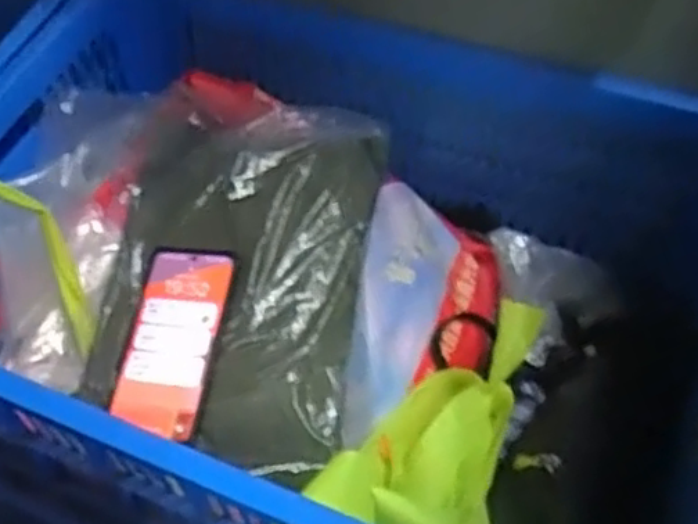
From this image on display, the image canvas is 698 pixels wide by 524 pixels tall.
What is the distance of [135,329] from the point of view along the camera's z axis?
0.71 metres

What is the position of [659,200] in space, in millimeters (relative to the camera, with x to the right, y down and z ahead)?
(259, -51, 752)

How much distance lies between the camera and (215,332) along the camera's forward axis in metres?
0.69

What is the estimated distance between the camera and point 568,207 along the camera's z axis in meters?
0.80

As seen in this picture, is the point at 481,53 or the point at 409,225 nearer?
the point at 481,53

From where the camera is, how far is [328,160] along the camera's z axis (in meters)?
0.74

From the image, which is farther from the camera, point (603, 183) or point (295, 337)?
point (603, 183)

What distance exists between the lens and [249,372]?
678 millimetres

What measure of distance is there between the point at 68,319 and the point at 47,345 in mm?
44

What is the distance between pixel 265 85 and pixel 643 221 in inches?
14.02

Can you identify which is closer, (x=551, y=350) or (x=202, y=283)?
(x=202, y=283)

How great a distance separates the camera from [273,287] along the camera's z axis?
0.70 m

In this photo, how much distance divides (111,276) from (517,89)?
37.5 centimetres

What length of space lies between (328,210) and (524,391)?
235 millimetres

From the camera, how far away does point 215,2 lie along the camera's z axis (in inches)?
29.83

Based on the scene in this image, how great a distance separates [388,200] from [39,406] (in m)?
0.36

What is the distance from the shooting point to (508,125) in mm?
752

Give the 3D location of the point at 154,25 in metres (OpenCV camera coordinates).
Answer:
(-0.173, -0.210, 0.784)

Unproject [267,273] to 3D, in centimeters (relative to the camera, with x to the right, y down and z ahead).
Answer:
(-6.5, 0.9, 70.6)

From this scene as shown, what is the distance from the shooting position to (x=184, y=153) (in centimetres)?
77.2

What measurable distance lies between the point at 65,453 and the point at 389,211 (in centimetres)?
33.5
